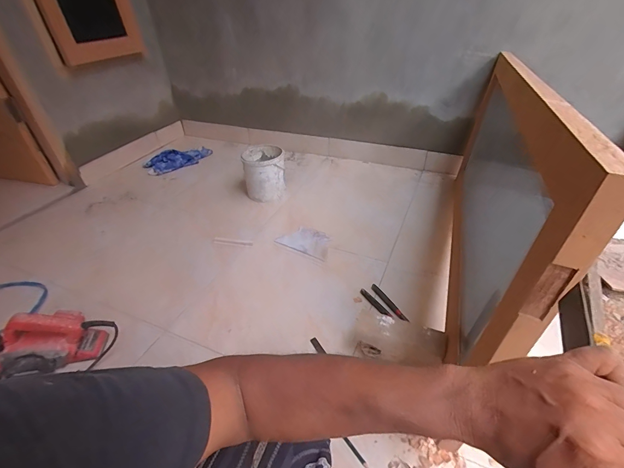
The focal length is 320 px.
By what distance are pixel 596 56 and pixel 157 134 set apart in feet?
6.702

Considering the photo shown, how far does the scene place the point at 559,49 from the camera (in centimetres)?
109.4

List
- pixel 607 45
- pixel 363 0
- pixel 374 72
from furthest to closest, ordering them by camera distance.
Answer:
pixel 374 72
pixel 363 0
pixel 607 45

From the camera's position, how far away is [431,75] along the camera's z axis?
132.2 cm

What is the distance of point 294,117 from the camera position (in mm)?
1700

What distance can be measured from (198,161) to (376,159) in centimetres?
96.1

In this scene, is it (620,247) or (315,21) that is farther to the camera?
(315,21)

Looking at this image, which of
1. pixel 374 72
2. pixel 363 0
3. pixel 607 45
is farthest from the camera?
pixel 374 72

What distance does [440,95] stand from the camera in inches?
53.33

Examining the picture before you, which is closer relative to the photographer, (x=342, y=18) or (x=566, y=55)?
(x=566, y=55)

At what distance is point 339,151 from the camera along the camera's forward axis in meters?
1.657

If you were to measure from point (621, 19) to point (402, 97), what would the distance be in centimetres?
70.5

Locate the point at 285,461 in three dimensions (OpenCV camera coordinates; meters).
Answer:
(-0.041, 0.352, 0.497)

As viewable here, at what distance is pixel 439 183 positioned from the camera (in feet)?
4.783

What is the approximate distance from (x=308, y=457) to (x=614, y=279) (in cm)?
104.7

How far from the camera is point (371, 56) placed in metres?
1.362

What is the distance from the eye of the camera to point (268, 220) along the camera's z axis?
126.2cm

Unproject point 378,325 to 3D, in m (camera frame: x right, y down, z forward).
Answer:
(0.154, 0.210, 0.742)

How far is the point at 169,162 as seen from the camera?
1.679 meters

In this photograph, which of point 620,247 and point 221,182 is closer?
point 620,247

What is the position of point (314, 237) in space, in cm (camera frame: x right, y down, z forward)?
(1.0, 1.0, 116.8)

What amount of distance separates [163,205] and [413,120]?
1.239 metres

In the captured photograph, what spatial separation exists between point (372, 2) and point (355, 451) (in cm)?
146.8
